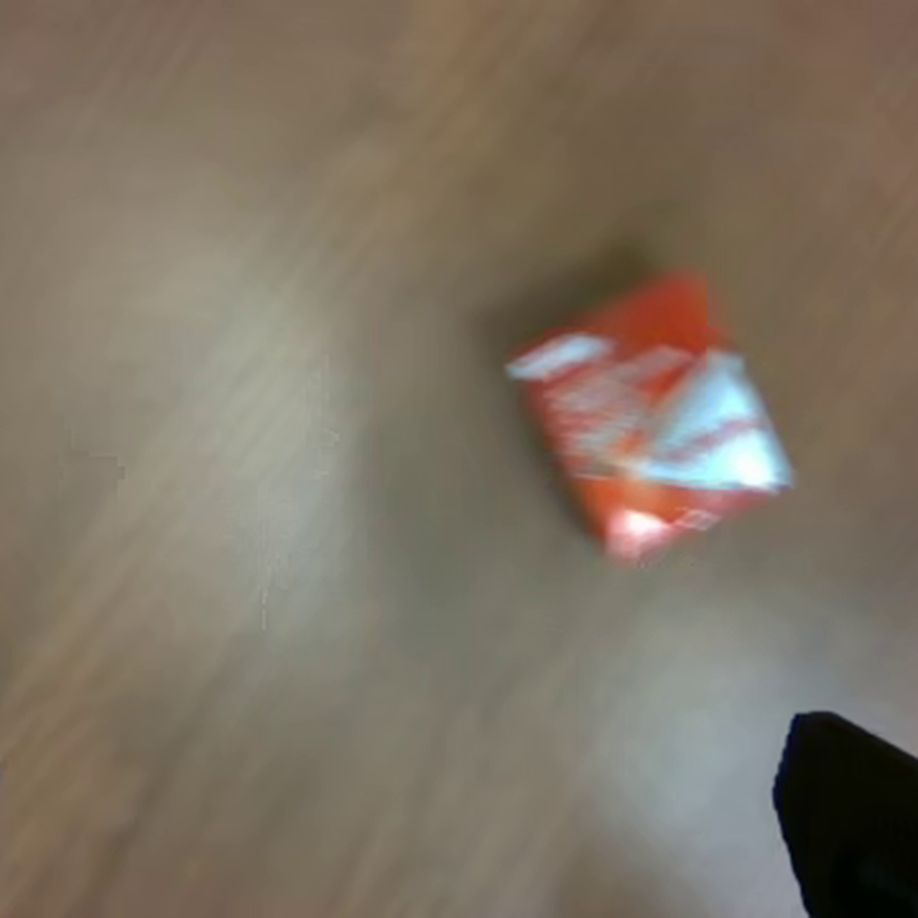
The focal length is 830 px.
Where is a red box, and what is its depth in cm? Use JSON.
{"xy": [631, 378], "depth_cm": 29.1}
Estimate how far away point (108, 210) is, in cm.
31.8
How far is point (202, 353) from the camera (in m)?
0.323
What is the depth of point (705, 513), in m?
0.297
